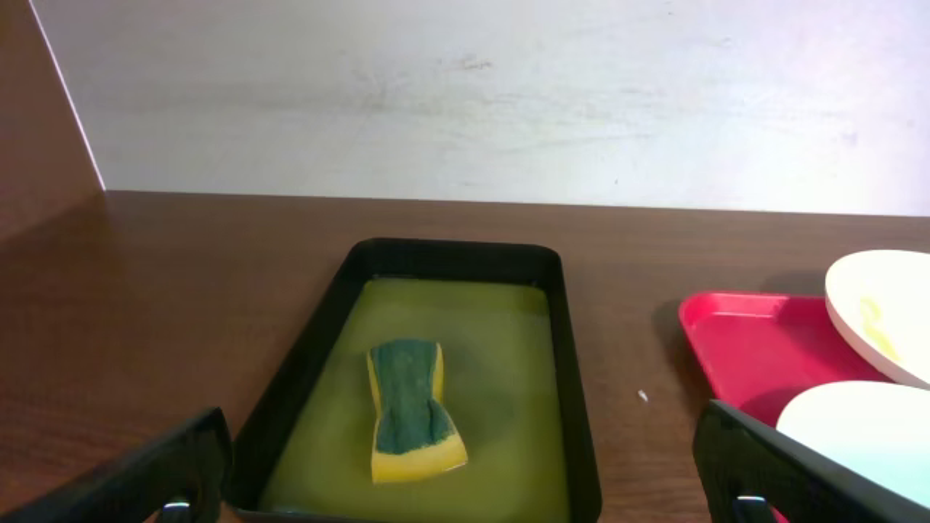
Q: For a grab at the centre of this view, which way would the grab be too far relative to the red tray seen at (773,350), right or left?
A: left
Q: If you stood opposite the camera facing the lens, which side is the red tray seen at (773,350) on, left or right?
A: left
